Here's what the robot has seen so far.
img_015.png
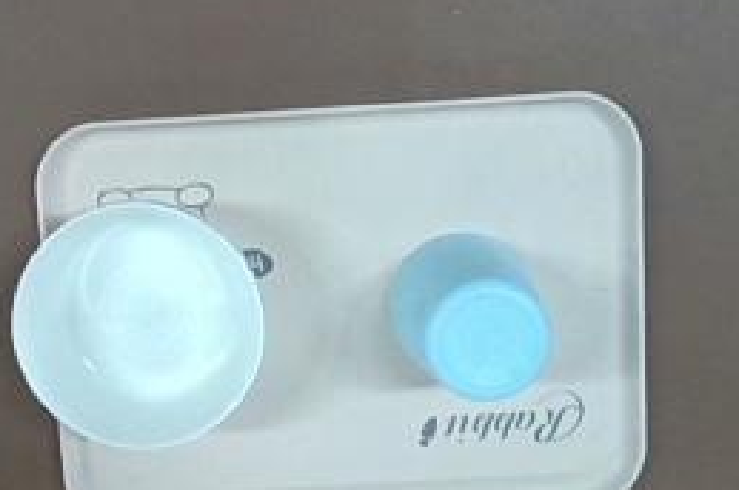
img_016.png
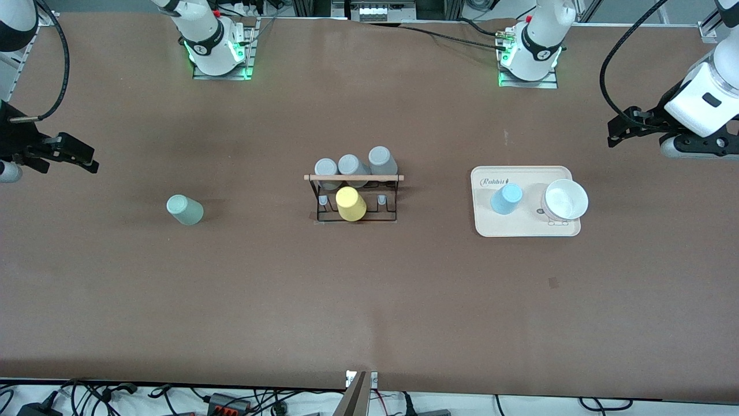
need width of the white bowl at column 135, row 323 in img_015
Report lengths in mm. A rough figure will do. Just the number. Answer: 120
